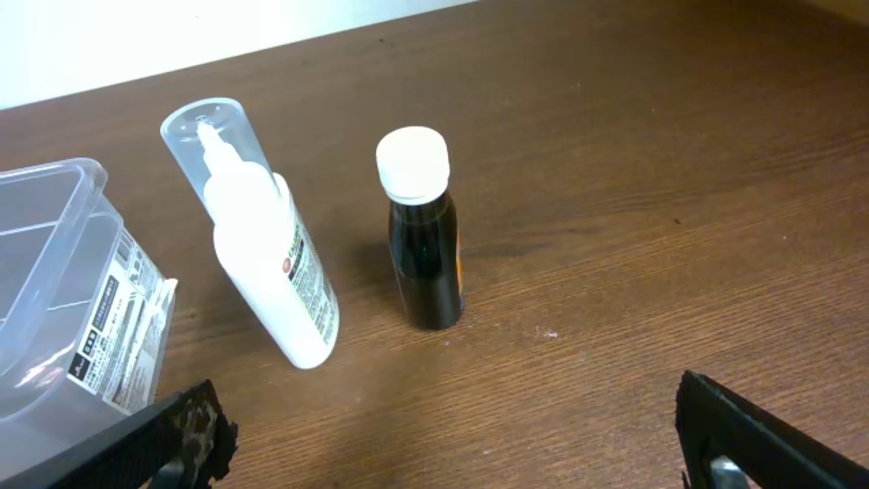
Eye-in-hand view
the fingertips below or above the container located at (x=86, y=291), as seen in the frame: below
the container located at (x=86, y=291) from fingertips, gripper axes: left: 17.0 centimetres; down: 3.9 centimetres; forward: 11.2 centimetres
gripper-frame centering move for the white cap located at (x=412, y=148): left: 0.8 centimetres; up: 3.0 centimetres
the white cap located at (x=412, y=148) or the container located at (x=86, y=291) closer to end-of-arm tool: the white cap
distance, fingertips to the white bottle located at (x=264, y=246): 11.4 centimetres
